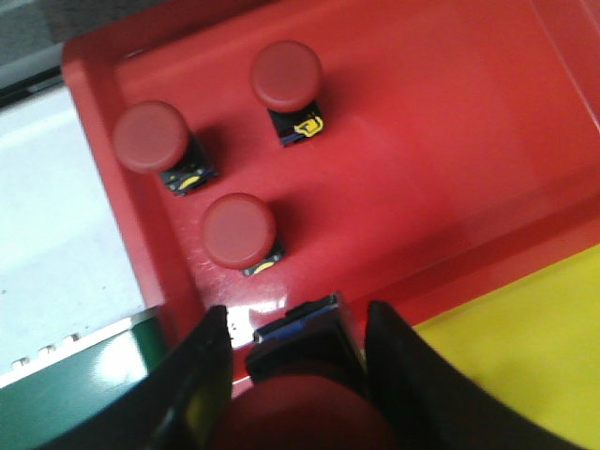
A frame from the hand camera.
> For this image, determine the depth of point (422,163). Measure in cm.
30.5 centimeters or so.
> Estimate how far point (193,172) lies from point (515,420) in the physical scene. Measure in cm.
Roughly 22.7 centimeters in a straight line.
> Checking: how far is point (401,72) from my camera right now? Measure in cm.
About 31.3 centimeters.
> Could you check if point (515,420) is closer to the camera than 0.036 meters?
No
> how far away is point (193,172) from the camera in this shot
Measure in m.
It's roughly 0.268 meters from the lens.
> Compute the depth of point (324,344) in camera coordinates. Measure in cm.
The depth is 11.2 centimeters.
